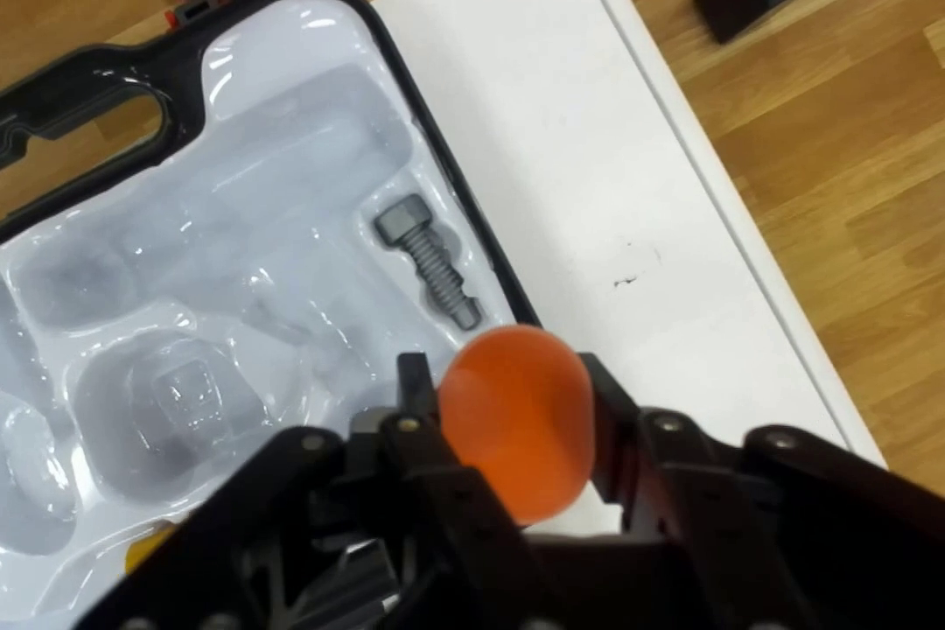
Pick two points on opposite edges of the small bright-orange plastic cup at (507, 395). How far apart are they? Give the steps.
True size ≈ 4.3 cm
Edges: (464, 347), (586, 482)
Apparent size = √((586 - 464)² + (482 - 347)²) = 182 px
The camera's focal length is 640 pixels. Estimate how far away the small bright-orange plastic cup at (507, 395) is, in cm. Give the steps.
Depth = focal length · true size / apparent size = 640 · 4.3 / 182 = 15.1 cm
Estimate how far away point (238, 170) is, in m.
0.260
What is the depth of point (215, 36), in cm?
23.4
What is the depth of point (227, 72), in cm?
23.1
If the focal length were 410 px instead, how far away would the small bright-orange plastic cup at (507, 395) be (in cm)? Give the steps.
Depth = focal length · true size / apparent size = 410 · 4.3 / 182 = 9.7 cm
